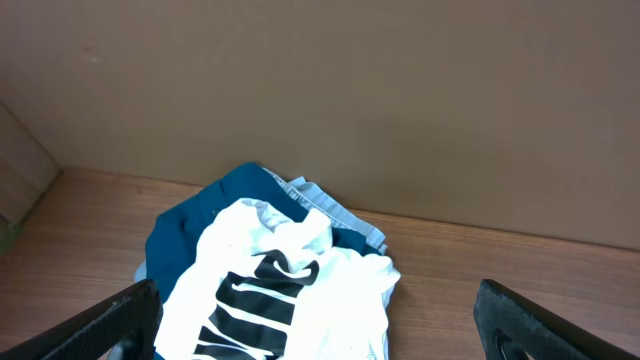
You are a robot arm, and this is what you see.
How far across, left or right, is the white garment near (290, 303) from the jaws?
3.0 cm left
How far to the left or right of where the gripper is pointing is the dark garment near (247, 183)?
9.5 cm left
From the tips of the fingers, how far forward along the approach axis is the white garment near (290, 303)?
~17.2 cm
i need the depth for the dark garment near (247, 183)
~42.0 cm
To aim at the white garment near (290, 303), must I shift up or down in what my camera sees?
Down
